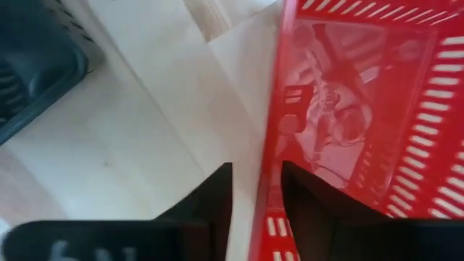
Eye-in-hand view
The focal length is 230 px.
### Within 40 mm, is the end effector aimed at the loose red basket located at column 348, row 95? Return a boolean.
False

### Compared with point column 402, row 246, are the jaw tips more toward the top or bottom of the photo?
Top

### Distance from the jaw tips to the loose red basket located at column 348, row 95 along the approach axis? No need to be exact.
Roughly 5 cm

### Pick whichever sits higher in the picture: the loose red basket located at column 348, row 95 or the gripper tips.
The loose red basket located at column 348, row 95

